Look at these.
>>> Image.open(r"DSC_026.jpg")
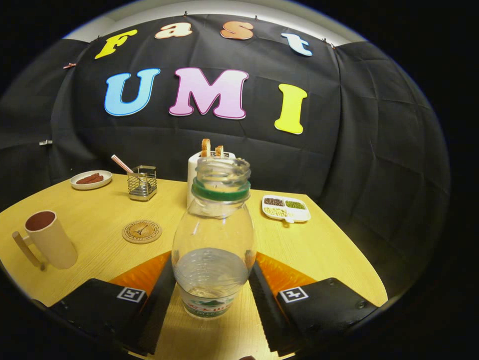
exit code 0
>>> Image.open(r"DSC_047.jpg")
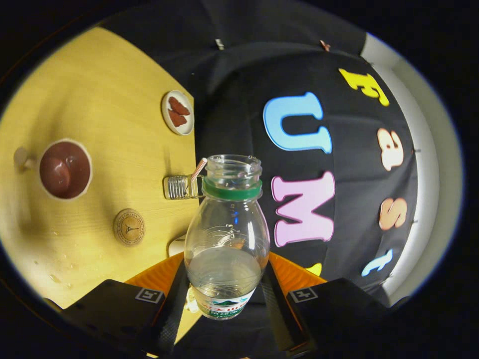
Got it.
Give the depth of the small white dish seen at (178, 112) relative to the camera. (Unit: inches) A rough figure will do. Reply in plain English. The small white dish seen at (178, 112) is at a depth of 22 inches.
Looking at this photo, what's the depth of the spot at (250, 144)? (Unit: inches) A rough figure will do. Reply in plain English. From the viewpoint of this photo, the spot at (250, 144) is 27 inches away.
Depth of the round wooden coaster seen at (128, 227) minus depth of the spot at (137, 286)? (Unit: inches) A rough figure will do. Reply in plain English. Along the viewing axis, the round wooden coaster seen at (128, 227) lies beyond the spot at (137, 286) by 9 inches.
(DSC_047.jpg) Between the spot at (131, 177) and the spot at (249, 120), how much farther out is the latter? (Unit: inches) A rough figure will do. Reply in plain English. The range offset of the spot at (249, 120) beyond the spot at (131, 177) is 14 inches.
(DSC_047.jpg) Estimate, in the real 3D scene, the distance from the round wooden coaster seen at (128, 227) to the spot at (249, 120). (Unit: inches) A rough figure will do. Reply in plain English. A string stretched from the round wooden coaster seen at (128, 227) to the spot at (249, 120) would measure 26 inches.
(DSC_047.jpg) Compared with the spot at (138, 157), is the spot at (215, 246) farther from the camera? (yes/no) no
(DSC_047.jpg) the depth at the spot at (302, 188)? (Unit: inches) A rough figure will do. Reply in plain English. The z-distance from the camera to the spot at (302, 188) is 26 inches.
